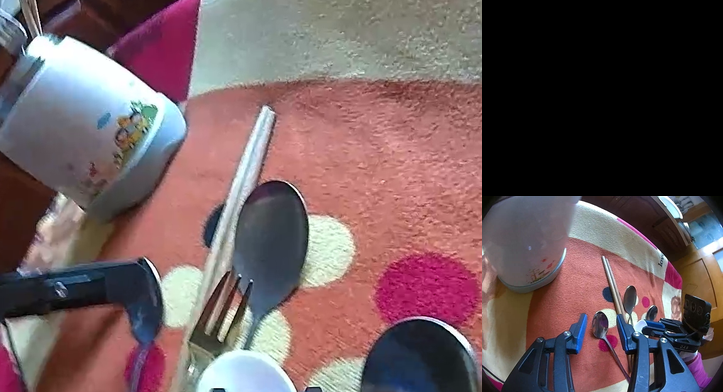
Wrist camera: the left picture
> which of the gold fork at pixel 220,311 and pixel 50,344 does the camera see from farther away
Pixel 50,344
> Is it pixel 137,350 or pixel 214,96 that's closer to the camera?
Pixel 137,350
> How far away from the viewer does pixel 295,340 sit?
Around 12.9 cm
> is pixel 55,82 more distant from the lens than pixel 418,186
Yes
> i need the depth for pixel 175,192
Around 24.0 cm
